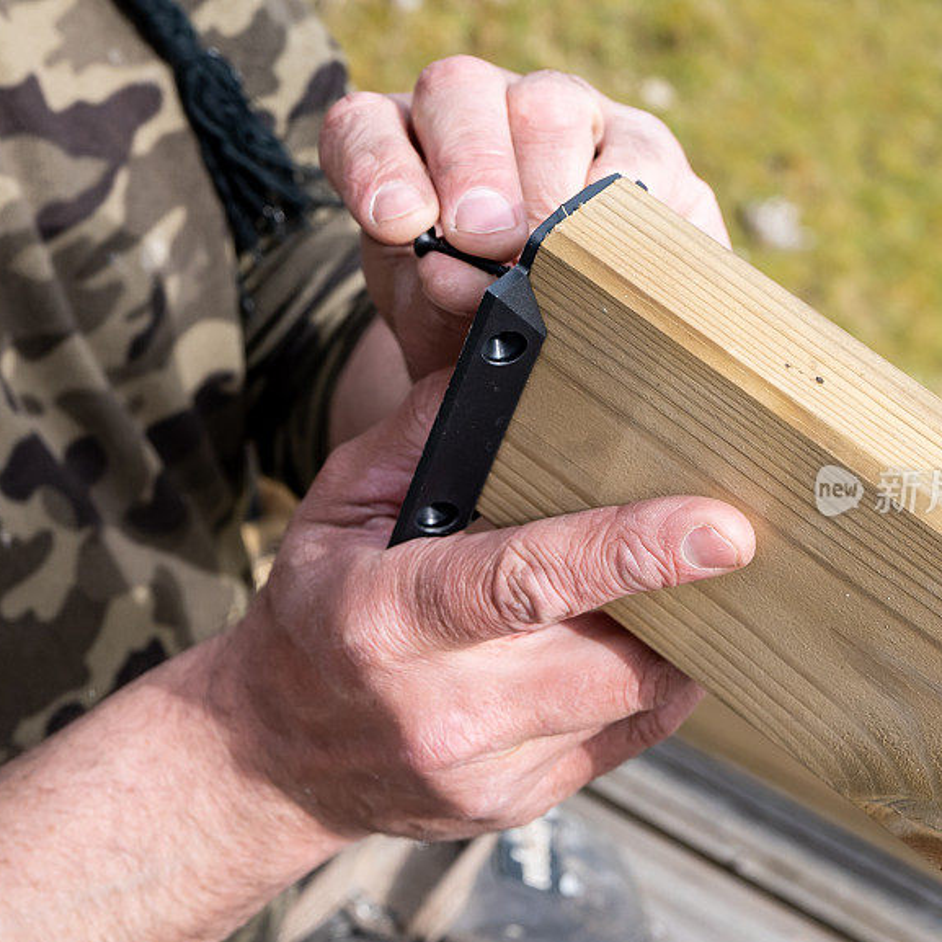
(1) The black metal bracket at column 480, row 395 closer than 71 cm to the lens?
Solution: Yes.
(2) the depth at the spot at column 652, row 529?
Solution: Around 31.3 cm.
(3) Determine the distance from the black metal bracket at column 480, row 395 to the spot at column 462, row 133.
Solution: Around 8.2 cm, point to point.
